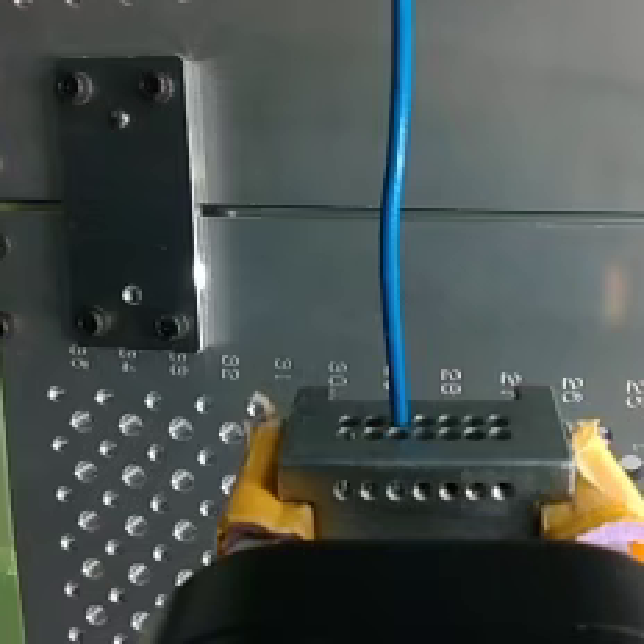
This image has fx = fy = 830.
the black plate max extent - 0.098 m
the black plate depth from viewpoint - 0.288 m
